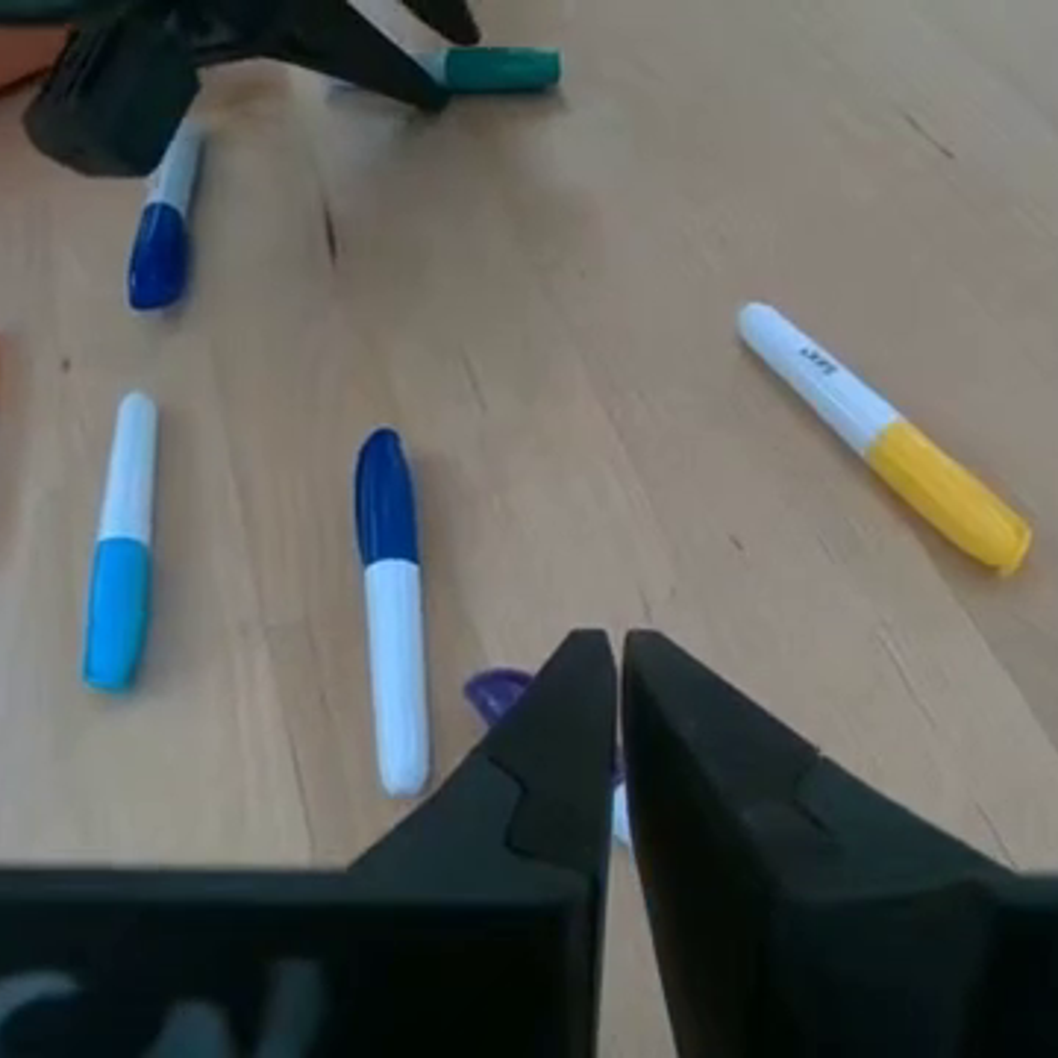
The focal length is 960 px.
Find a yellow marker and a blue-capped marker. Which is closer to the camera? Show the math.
Yellow marker: pixel (918, 468), depth: about 19.9 cm
Blue-capped marker: pixel (119, 559), depth: about 23.0 cm
Compare the depths: 19.9 < 23.0
Closer to the camera: yellow marker
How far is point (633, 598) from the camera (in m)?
0.21
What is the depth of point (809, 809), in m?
0.07
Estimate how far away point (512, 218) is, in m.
0.28
